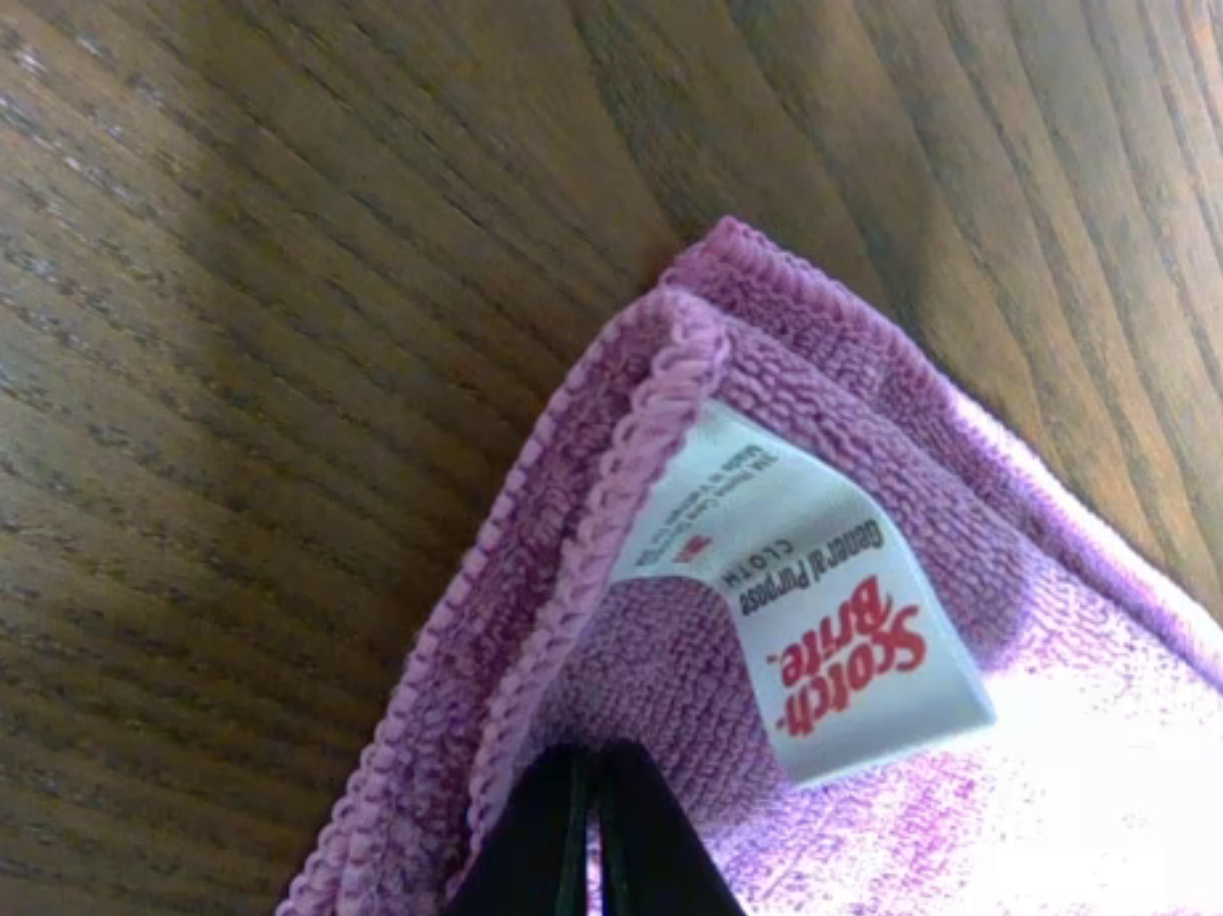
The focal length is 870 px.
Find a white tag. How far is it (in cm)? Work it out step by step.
Position in the image: (807, 609)
Endpoints: (743, 658), (893, 524)
Apparent size = √((893 − 743)² + (658 − 524)²) = 201 px
Physical size ≈ 2.3 cm
Distance = focal length × physical size / apparent size = 870 × 2.3 / 201 = 10.0 cm
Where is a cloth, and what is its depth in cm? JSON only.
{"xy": [996, 771], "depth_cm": 13.4}
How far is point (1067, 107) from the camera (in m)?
0.119
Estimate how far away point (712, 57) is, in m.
0.087
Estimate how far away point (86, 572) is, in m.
0.069
